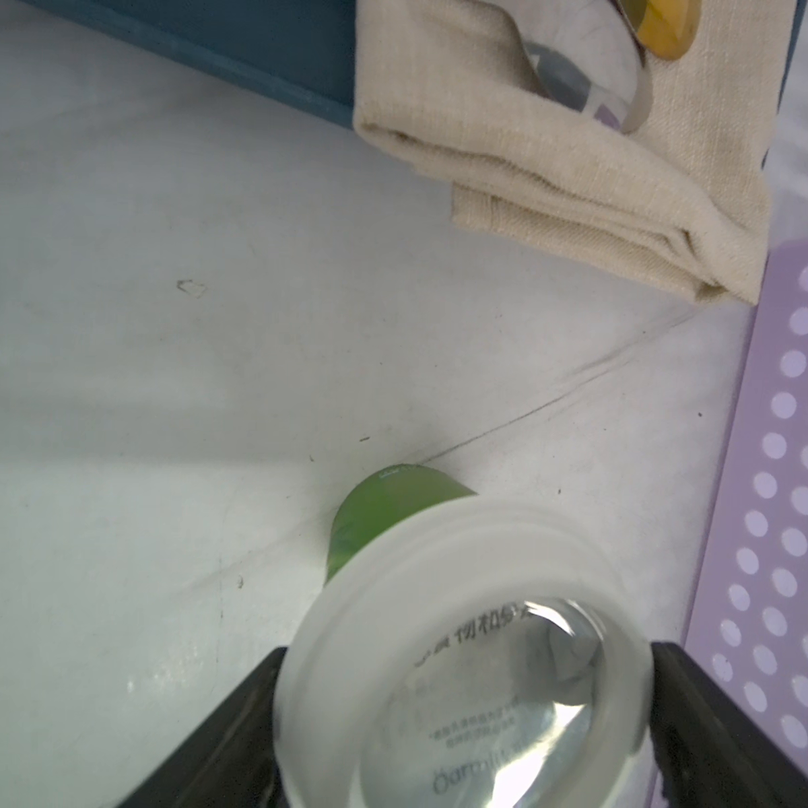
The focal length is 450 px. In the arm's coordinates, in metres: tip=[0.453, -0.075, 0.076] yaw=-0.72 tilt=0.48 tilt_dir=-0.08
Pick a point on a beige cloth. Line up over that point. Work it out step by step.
Beige cloth: pixel (649, 203)
Spot straight below the gripper: (392, 541)
Gap right in the picture ≈ 0.059 m
Gap up in the picture ≈ 0.093 m
Picture right, in the arm's axes = (cos(yaw), sin(yaw)) = (cos(-0.72), sin(-0.72)) = (0.752, -0.659)
Picture up, in the arm's axes = (-sin(yaw), cos(yaw)) = (0.659, 0.752)
Move = gap right · picture right + gap up · picture up = 0.059 · (0.752, -0.659) + 0.093 · (0.659, 0.752) = (0.106, 0.031) m
Goal = tip + move = (0.453, -0.075) + (0.106, 0.031) = (0.559, -0.044) m
Length of the move = √(0.106² + 0.031²) = 0.110 m
Lined up before moving (within 0.02 m)? 0.110 ≥ 0.02, so no
